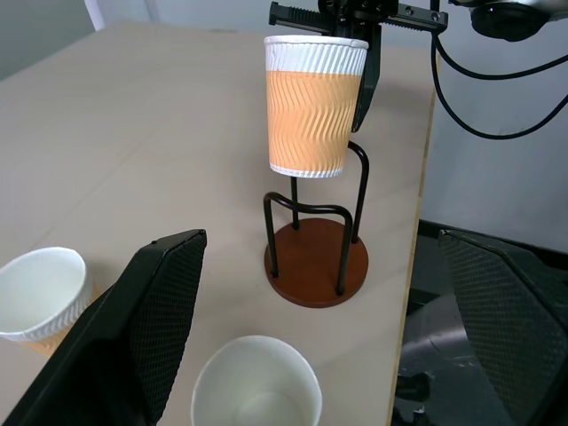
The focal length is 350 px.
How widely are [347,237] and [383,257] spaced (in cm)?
10.9

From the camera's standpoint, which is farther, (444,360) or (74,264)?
(444,360)

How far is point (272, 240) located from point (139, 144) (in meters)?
0.33

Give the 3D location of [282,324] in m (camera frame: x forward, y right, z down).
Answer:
(0.317, -0.001, 0.100)

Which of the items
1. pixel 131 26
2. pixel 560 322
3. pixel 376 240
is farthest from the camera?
pixel 131 26

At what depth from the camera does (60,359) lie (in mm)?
57

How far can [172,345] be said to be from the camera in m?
0.08

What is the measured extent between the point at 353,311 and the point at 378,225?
108 millimetres

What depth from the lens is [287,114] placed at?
0.24 metres

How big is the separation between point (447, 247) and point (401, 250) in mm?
272

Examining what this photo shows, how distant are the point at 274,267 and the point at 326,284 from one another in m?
0.05

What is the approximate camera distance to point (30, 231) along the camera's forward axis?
409 millimetres

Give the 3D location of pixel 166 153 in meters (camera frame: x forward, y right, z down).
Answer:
(0.494, -0.166, -0.087)

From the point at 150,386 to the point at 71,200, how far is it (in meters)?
0.45

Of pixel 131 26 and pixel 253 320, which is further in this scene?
pixel 131 26

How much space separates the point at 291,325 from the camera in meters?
0.32

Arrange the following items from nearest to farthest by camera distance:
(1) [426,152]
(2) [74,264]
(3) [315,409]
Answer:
(3) [315,409] → (2) [74,264] → (1) [426,152]

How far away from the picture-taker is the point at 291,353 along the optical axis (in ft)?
0.70

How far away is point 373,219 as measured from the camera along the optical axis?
1.281ft

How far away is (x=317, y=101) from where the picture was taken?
0.23 m

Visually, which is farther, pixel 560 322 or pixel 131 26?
pixel 131 26

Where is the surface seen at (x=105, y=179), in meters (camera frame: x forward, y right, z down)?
(0.464, -0.239, -0.047)

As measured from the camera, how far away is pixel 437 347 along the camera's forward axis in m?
0.51
